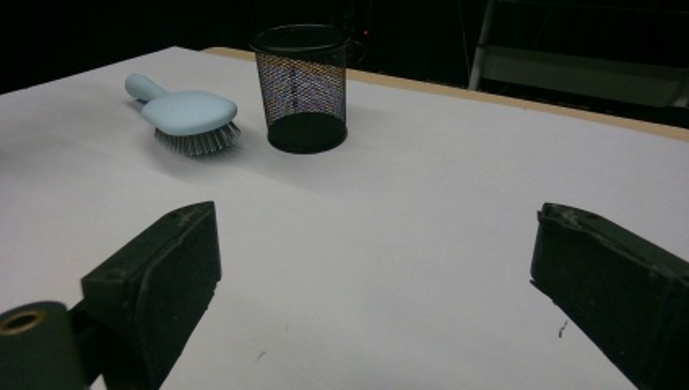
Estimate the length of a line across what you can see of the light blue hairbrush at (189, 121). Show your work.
Real size ~ 9.7 cm
Edges: (141, 108), (237, 134)
Size in the image = sqrt((237 - 141)**2 + (134 - 108)**2) = 99 px
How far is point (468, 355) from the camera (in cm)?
18.2
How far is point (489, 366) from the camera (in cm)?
17.7
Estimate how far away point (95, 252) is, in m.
0.240
